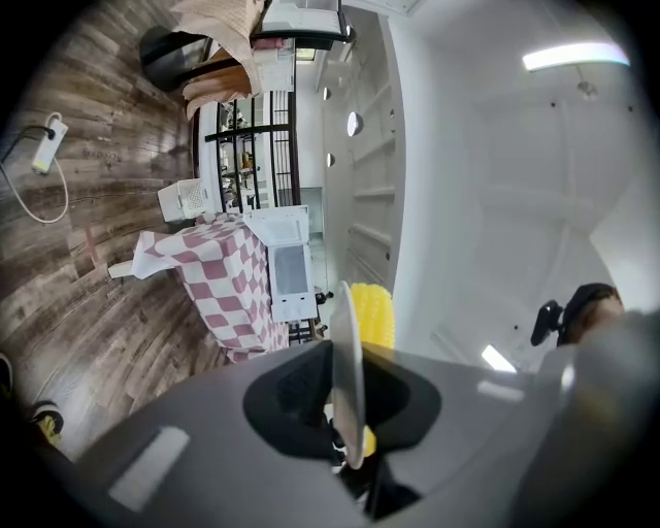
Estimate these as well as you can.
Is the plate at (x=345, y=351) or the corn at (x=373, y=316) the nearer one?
the plate
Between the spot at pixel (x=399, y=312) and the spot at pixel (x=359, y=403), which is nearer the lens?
the spot at pixel (x=359, y=403)
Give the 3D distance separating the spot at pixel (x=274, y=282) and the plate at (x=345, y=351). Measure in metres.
0.819 m
